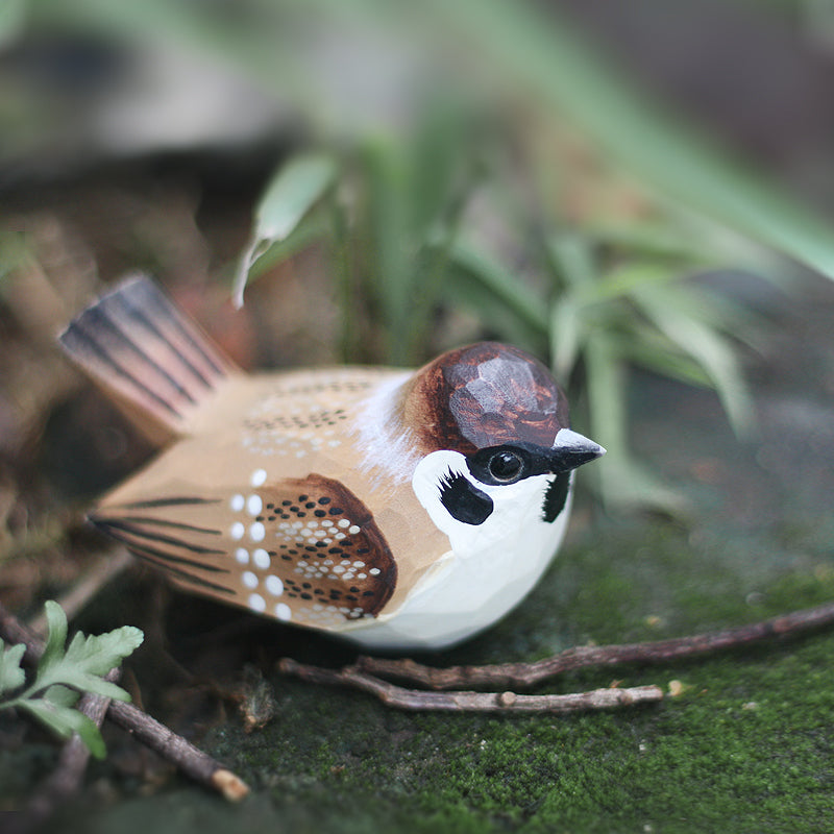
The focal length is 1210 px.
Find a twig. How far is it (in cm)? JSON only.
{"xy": [472, 698], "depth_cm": 20.6}
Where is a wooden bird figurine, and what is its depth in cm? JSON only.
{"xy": [336, 476], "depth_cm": 20.2}
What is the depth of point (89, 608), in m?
0.235
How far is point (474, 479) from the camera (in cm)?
19.7
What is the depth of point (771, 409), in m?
0.292
